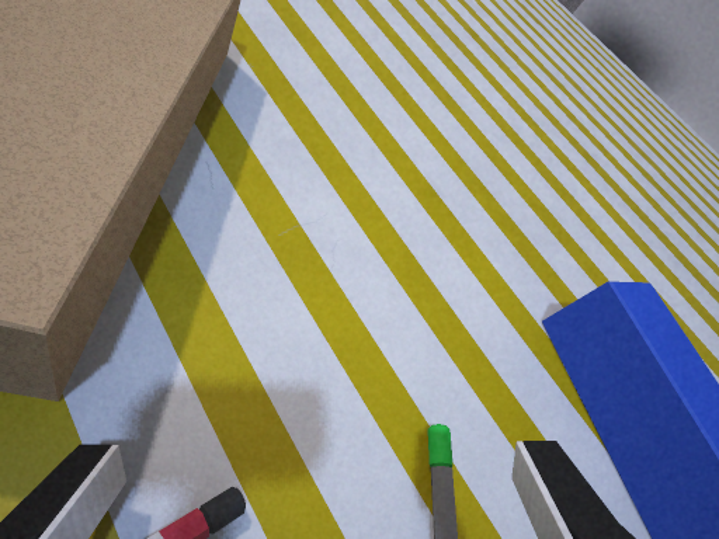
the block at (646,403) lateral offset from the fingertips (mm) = right by 137
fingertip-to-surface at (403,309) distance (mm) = 102
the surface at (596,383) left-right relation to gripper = right
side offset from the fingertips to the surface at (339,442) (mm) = right by 3
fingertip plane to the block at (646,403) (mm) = 79
